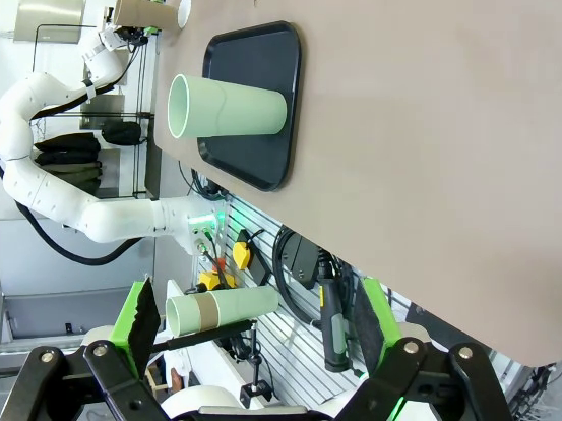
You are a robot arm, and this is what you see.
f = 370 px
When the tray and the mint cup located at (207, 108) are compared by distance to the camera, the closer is the mint cup.
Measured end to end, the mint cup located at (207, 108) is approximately 7in.
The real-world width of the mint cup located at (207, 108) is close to 3in.
